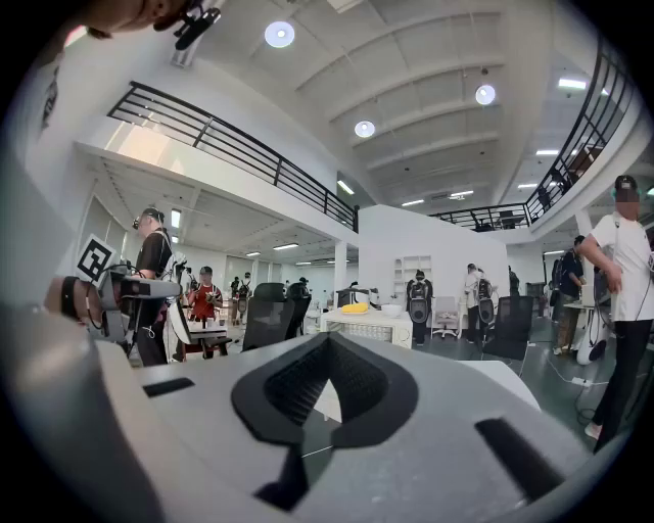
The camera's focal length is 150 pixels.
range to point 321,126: 3.9 meters
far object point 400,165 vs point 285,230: point 400,165
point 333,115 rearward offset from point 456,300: 1.0 meters
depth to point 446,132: 3.8 meters
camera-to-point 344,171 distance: 5.0 meters
